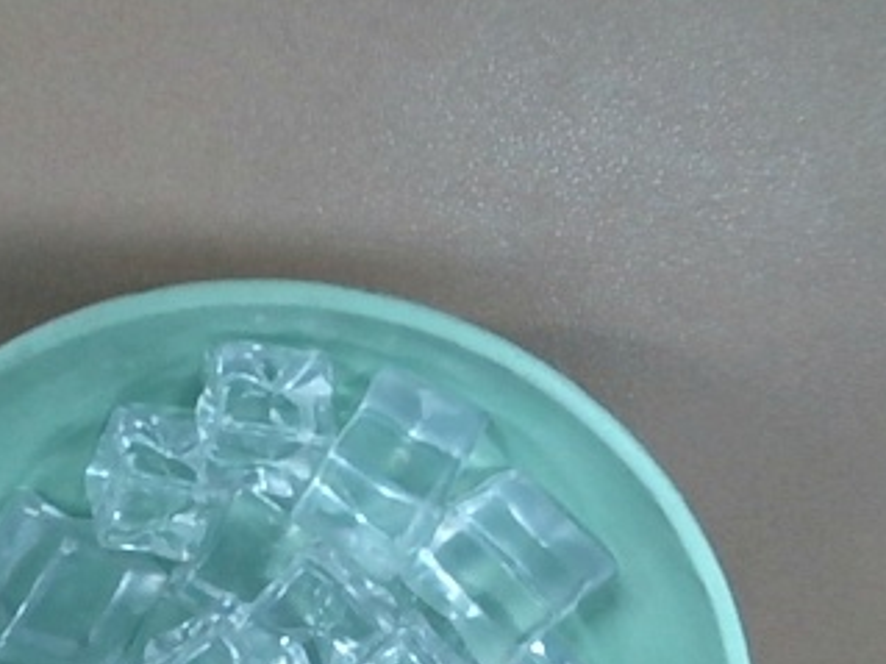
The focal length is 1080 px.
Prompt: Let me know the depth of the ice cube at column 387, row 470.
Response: approximately 16.3 cm

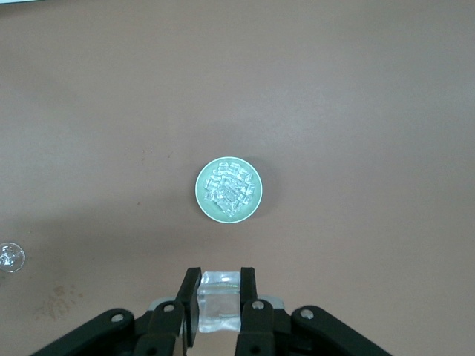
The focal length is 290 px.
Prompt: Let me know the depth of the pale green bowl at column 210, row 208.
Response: approximately 59.5 cm

